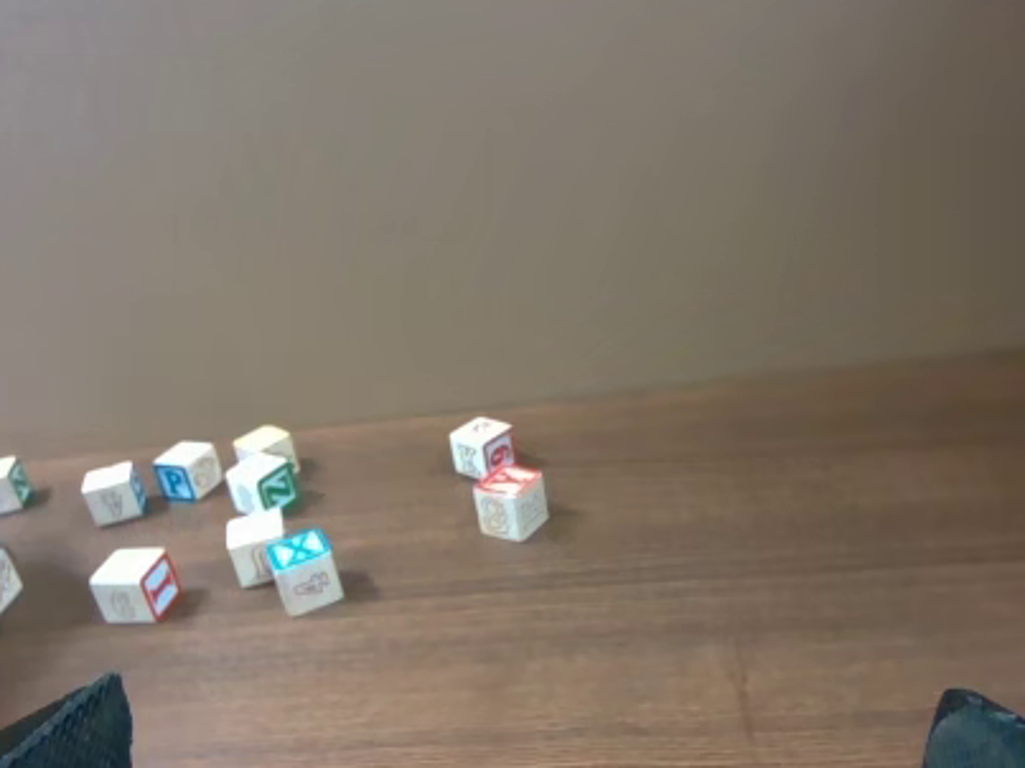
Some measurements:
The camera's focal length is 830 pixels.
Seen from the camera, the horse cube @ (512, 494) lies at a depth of 45.8 centimeters.
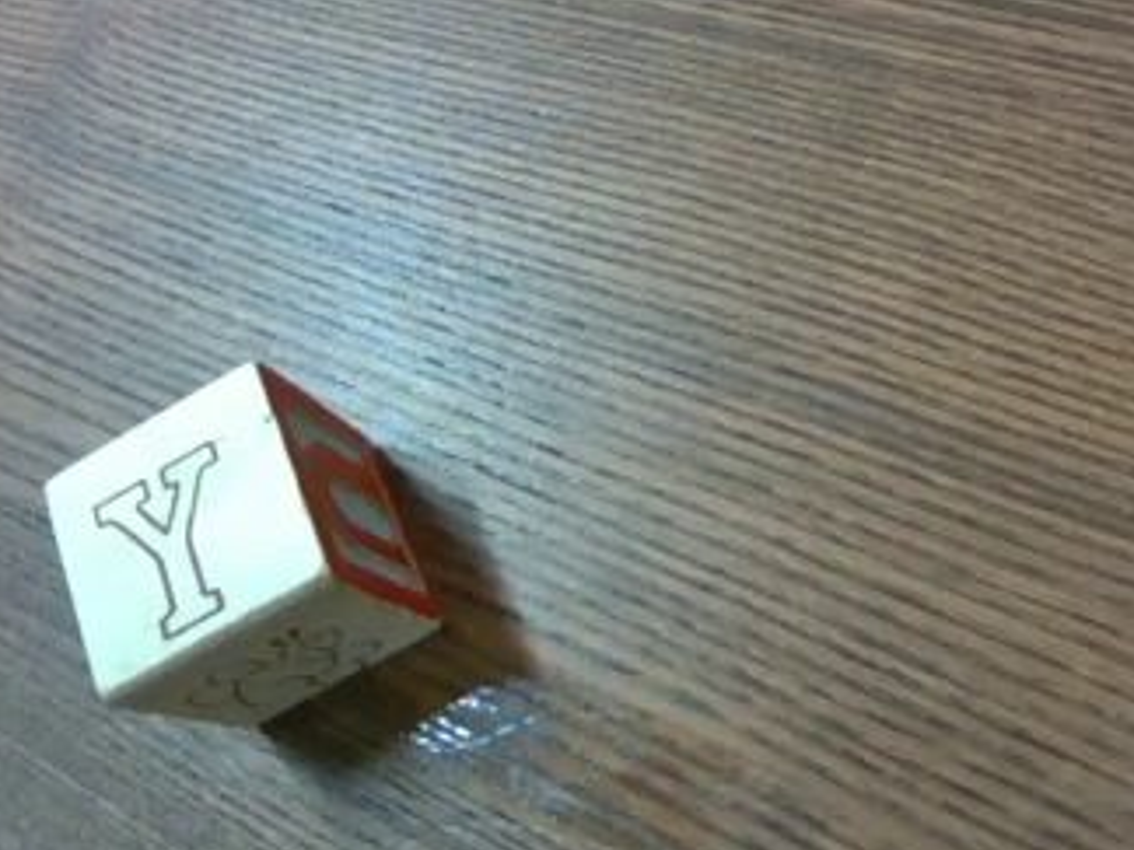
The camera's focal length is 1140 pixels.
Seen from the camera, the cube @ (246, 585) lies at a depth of 12.2 centimeters.
